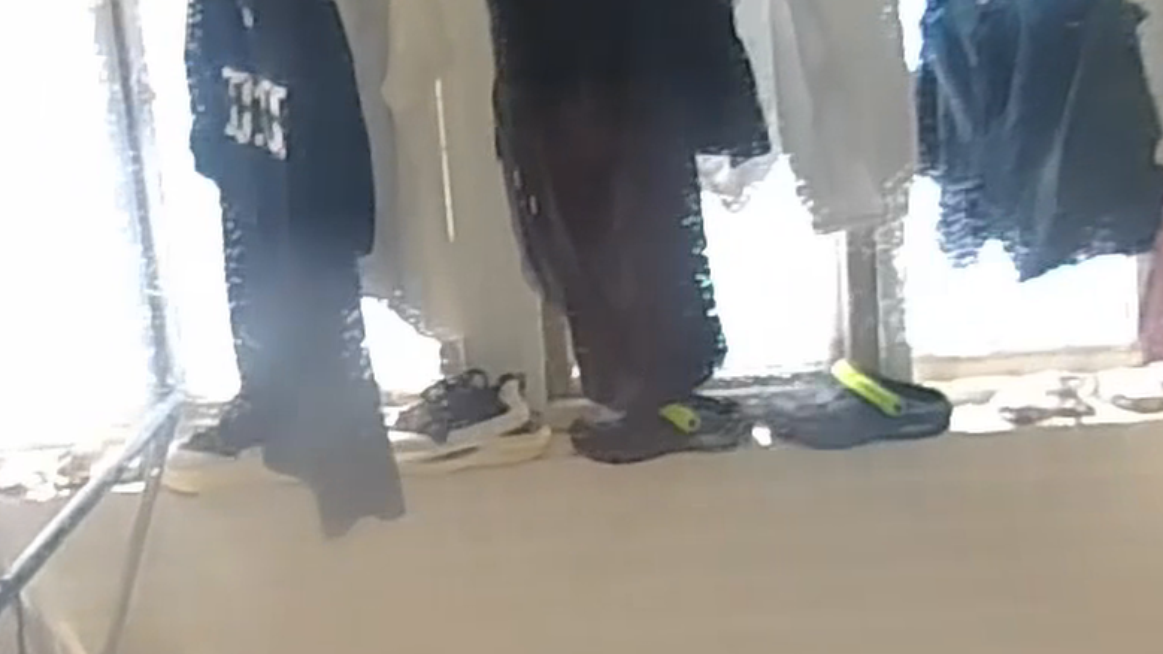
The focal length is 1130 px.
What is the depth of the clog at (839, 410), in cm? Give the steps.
Edges: (758, 420), (945, 395)
Physical span ≈ 29.2 cm
Span in the image = √((945 − 758)² + (420 − 395)²) = 189 px
Depth = focal length × physical span / span in the image = 1130 × 29.2 / 189 = 174.6 cm
